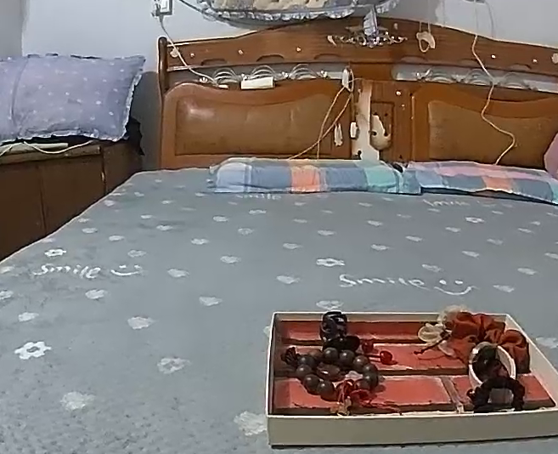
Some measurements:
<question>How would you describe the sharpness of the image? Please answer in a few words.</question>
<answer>Somewhat soft, with limited fine detail</answer>
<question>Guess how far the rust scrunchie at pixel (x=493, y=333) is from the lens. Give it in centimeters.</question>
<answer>62 cm</answer>
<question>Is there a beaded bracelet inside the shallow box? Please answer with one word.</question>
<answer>Yes</answer>
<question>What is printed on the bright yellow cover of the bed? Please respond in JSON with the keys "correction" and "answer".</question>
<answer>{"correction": "The bed cover is grey, not bright yellow.", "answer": "White hearts, flowers and the word 'smile' with smiling faces"}</answer>
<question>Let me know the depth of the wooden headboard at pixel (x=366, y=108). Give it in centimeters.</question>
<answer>209 cm</answer>
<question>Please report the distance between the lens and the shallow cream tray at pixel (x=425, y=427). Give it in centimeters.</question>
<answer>46 cm</answer>
